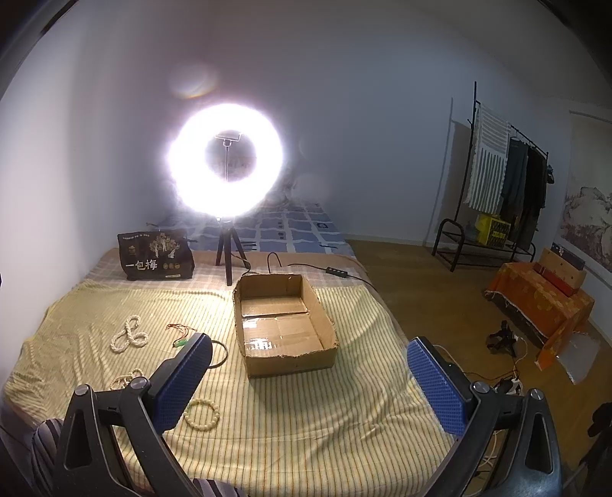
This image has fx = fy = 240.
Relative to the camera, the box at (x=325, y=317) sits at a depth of 46 cm.
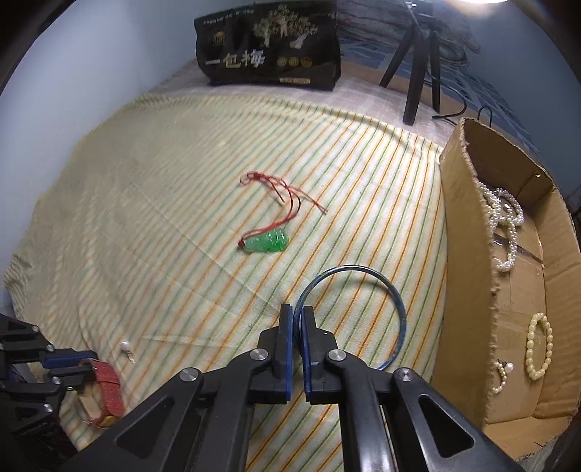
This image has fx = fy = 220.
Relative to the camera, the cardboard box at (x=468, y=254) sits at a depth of 10 cm.
